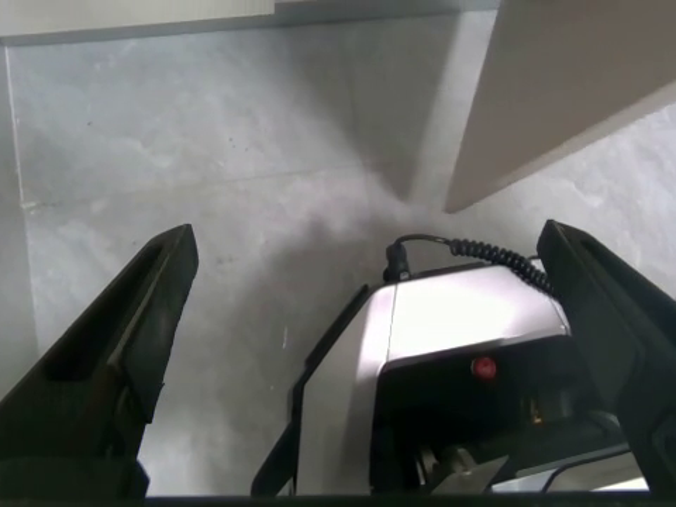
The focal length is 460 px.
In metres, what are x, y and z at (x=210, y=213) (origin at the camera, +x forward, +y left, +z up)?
(0.785, 0.219, 0.069)

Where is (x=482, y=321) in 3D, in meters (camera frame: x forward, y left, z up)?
(0.560, -0.176, -0.083)

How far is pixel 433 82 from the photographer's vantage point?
2.844 feet

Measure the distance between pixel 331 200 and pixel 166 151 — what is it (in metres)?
0.29

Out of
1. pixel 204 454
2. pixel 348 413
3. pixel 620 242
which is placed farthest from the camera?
pixel 620 242

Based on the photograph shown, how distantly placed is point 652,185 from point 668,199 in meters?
0.04

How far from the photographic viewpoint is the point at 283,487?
0.55 meters

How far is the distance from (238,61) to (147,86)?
0.16 m

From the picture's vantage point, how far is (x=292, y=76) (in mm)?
828

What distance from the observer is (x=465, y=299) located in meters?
0.56

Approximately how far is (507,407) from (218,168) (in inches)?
22.96

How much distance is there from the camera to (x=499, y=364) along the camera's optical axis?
0.56 m

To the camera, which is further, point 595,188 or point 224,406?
point 595,188

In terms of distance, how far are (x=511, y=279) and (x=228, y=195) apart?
1.580 ft

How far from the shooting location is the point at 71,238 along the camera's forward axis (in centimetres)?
75.3

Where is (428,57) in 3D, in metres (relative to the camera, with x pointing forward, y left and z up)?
(0.871, -0.171, 0.372)

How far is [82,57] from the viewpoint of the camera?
2.543 feet

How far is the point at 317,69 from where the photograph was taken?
83.7cm

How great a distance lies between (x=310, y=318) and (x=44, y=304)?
0.43m

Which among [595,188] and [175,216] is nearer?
[175,216]

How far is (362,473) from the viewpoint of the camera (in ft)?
1.71

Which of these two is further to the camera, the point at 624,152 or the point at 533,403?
the point at 624,152

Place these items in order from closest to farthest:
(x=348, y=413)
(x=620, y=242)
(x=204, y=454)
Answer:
(x=348, y=413) → (x=204, y=454) → (x=620, y=242)
